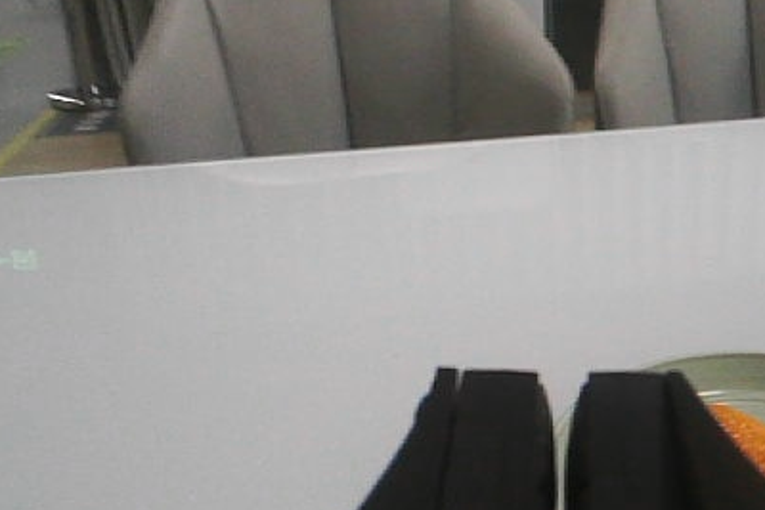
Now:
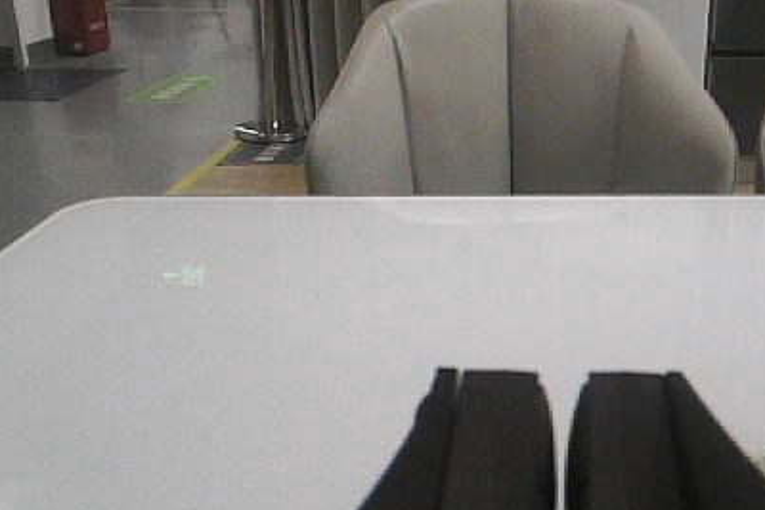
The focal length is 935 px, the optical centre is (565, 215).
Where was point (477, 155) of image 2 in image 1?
[309, 110]
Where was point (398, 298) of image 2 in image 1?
[234, 268]
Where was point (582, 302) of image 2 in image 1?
[426, 254]
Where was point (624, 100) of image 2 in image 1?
[457, 43]
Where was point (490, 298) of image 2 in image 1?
[332, 259]
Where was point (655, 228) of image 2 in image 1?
[496, 172]
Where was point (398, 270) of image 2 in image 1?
[232, 238]
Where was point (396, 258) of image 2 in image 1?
[229, 226]
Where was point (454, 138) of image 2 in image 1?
[283, 93]
